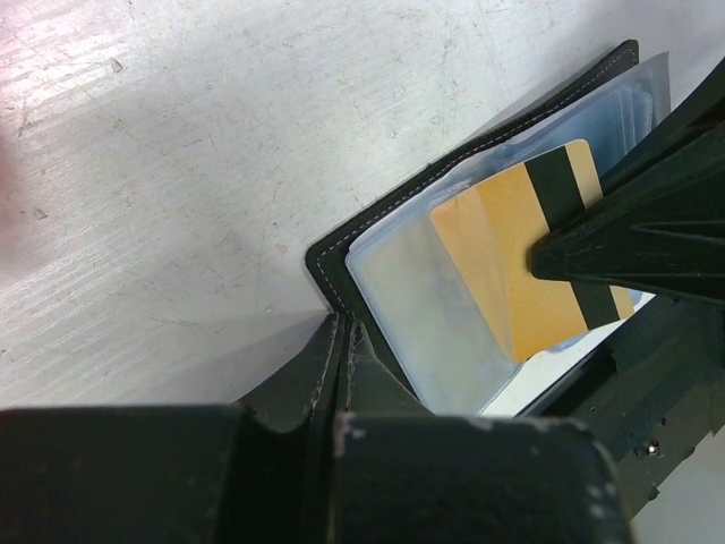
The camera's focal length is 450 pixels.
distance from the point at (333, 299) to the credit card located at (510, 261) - 0.07 m.
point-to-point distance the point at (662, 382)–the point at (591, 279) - 0.17 m.
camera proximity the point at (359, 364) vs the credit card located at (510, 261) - The point at (359, 364).
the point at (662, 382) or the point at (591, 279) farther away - The point at (662, 382).
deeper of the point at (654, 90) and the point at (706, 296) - The point at (654, 90).
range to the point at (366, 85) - 0.13 m.
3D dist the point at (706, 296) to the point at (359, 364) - 0.12 m.
